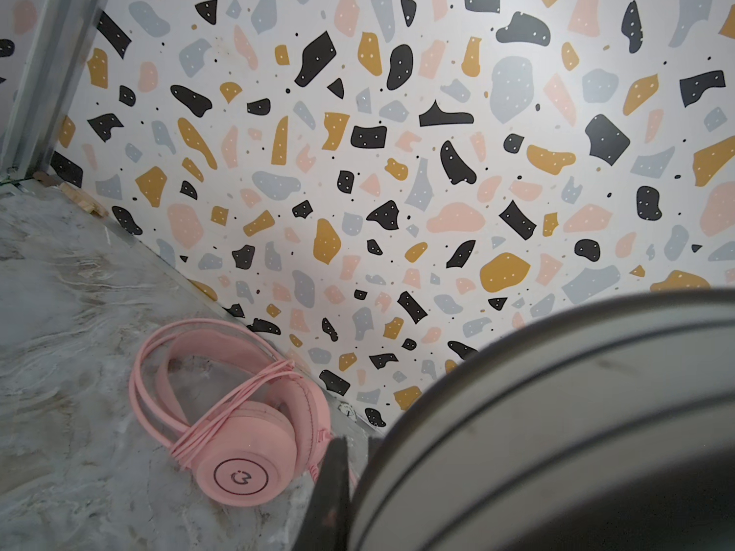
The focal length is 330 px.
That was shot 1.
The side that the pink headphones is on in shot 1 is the left.
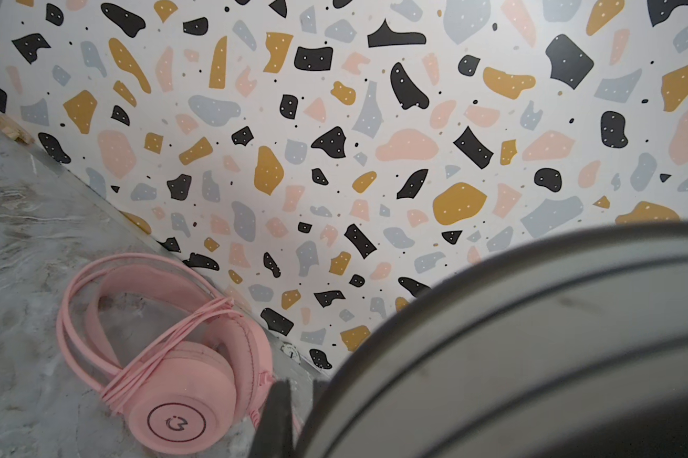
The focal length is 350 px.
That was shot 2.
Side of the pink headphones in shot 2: left.
